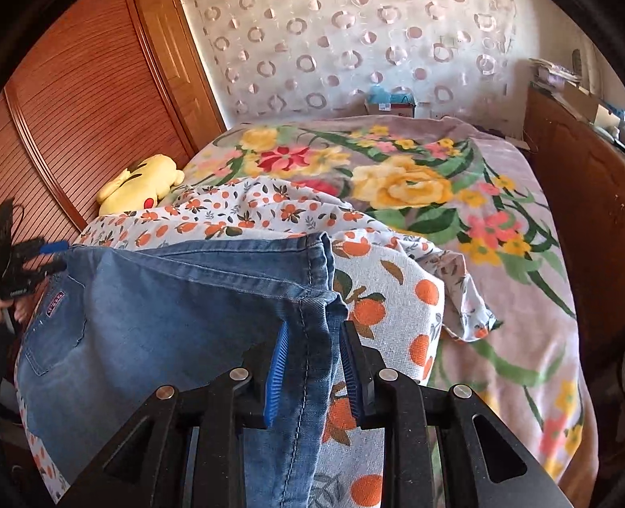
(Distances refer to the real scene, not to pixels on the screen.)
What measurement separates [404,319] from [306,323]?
0.072m

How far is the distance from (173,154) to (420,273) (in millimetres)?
1285

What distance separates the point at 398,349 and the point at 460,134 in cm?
105.4

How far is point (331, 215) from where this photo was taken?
59.6 centimetres

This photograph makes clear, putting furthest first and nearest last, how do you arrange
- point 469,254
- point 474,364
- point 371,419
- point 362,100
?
1. point 362,100
2. point 469,254
3. point 474,364
4. point 371,419

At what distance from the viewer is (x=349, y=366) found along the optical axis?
0.086m

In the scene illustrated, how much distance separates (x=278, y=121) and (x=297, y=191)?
61.53 inches

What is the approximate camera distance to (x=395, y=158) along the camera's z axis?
78.0 cm

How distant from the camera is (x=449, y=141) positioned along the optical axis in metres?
0.810

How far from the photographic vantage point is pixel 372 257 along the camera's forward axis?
0.655 ft

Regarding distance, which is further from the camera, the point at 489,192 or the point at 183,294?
the point at 489,192

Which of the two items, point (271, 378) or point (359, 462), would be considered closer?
point (271, 378)

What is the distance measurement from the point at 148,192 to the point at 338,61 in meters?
1.494

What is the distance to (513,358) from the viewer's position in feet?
1.090

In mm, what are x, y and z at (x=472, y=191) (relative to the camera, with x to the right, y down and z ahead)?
(479, -193, 618)

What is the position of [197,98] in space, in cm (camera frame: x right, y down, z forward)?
(-97.0, -133.7, 164.8)

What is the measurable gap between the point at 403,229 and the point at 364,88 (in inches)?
56.80

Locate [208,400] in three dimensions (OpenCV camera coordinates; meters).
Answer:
(-0.033, 0.046, 0.063)

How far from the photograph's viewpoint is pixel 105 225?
0.389 metres

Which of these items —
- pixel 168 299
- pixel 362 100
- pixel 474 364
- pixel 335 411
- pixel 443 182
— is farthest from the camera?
pixel 362 100

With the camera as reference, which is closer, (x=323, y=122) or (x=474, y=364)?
(x=474, y=364)

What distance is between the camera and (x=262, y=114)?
185.8 cm

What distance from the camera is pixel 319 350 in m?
0.133
